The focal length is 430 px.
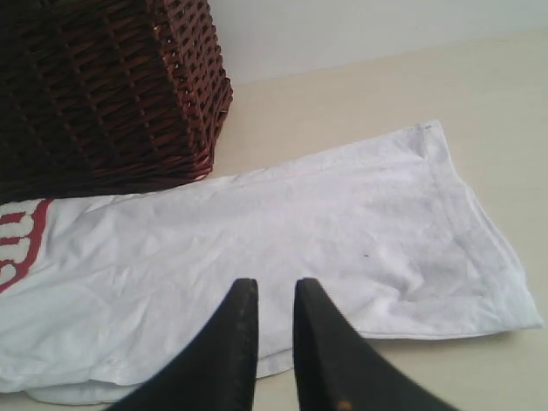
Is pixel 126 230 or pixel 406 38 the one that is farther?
pixel 406 38

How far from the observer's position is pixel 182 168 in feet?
1.515

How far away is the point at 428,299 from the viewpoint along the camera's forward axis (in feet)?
0.970

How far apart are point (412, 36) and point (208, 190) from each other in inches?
15.01

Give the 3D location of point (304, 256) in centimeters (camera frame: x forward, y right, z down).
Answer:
(34.7, 2.4, 4.1)

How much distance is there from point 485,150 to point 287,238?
20.9 centimetres

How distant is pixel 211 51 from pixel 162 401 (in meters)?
0.518

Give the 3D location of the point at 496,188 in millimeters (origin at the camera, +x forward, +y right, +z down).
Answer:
(366, 188, -14)

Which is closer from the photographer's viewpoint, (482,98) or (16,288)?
(16,288)

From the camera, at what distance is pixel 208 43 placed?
0.520m

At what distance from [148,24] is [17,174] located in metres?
0.241

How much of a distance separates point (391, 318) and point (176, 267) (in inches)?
7.06

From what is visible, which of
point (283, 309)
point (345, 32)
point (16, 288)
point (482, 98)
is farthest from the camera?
point (345, 32)

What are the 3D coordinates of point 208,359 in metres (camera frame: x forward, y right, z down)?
(0.078, -0.012, 0.027)

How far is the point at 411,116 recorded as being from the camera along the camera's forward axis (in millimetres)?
480

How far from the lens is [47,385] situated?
0.302 metres

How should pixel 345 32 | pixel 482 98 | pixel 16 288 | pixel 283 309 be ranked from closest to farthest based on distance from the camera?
1. pixel 283 309
2. pixel 16 288
3. pixel 482 98
4. pixel 345 32

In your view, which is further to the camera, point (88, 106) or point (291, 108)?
point (291, 108)

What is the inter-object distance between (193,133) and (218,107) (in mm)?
108

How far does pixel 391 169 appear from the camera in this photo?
0.408 meters

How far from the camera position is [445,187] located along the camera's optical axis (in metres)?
0.377

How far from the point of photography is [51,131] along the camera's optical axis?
437 millimetres

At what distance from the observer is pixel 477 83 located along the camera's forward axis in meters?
0.504
